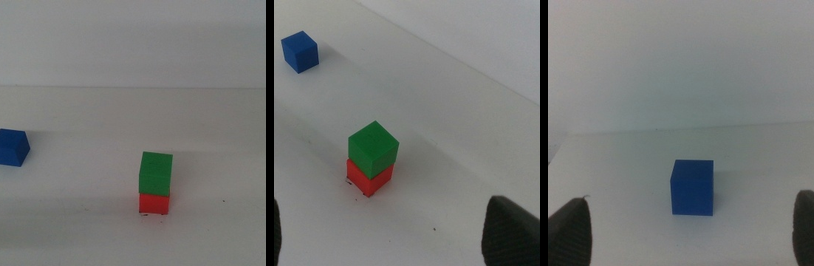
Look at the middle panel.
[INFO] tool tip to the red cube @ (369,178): 13.8 in
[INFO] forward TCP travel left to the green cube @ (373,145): 12.0 in
